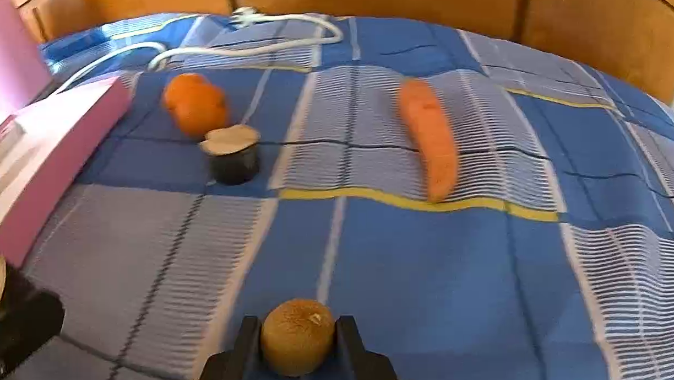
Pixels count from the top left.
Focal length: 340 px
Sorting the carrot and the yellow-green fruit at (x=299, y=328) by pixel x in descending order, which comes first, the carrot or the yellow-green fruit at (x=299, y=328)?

The carrot

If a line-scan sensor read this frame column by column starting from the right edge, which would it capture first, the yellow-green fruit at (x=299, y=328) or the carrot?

The carrot

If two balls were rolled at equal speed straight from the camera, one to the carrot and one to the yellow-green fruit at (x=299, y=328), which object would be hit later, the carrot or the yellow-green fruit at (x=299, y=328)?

The carrot

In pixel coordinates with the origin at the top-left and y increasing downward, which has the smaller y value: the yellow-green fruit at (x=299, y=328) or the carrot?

The carrot

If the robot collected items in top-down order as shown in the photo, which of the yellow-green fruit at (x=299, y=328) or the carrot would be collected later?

The yellow-green fruit

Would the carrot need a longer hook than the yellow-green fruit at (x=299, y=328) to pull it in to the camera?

Yes

